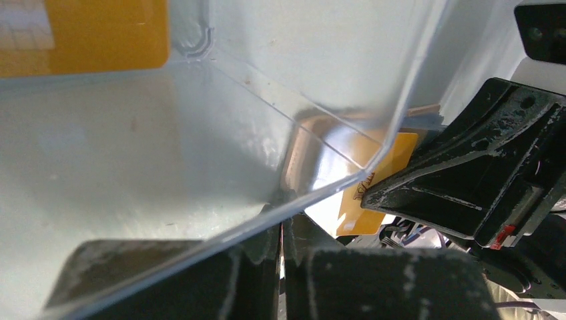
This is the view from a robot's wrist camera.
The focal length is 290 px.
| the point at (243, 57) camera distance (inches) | 3.7 |
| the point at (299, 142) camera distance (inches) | 5.4 |
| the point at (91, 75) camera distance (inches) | 2.8 |
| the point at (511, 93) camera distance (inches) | 6.8 |
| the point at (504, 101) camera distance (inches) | 6.8 |
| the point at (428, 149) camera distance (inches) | 7.6 |
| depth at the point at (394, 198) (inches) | 7.6 |
